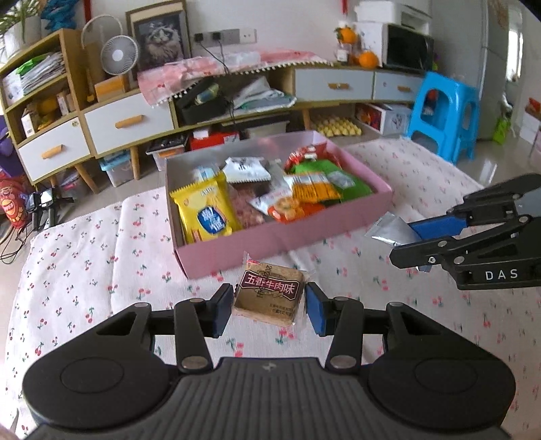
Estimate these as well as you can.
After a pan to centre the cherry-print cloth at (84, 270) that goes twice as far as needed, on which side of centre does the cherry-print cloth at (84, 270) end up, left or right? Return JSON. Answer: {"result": "right"}
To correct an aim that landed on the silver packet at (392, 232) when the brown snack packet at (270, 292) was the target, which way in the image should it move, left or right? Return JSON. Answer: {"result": "left"}
